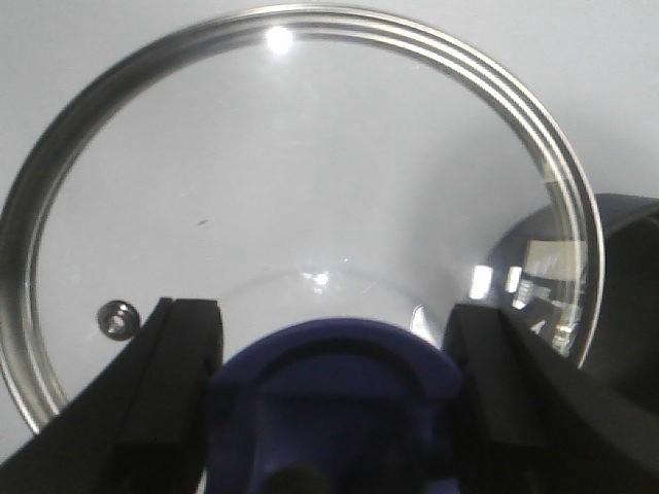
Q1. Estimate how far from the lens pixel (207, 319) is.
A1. 104mm

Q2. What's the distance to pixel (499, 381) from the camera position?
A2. 90mm

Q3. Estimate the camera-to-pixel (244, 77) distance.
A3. 281mm

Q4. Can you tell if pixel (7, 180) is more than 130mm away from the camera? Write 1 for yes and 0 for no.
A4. 1

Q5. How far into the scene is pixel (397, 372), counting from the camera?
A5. 93mm

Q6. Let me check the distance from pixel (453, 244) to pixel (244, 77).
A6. 154mm

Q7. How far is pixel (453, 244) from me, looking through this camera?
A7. 300mm

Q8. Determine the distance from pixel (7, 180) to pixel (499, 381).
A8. 286mm

